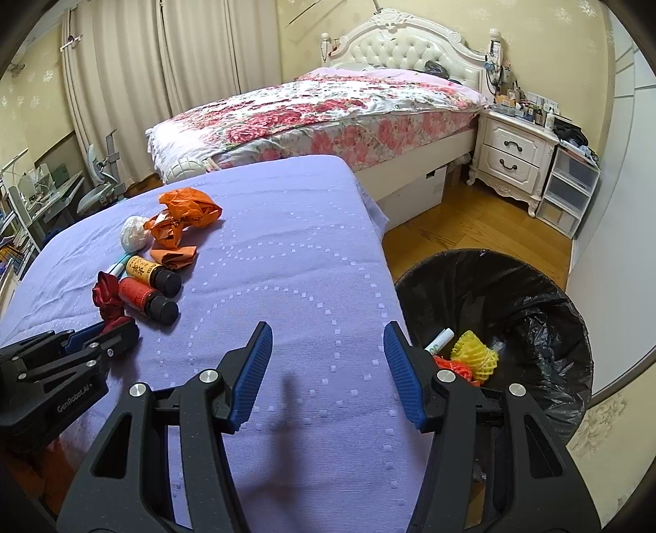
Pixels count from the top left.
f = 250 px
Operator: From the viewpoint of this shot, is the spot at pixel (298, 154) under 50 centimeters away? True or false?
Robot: false
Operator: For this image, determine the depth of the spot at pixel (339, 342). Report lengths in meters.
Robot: about 0.139 meters
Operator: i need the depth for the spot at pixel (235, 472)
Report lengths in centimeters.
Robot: about 8.9 centimeters
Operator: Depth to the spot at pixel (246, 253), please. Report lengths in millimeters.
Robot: about 204 millimeters
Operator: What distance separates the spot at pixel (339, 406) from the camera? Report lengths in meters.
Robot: about 0.113 meters
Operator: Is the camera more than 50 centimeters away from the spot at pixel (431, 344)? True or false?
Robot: false
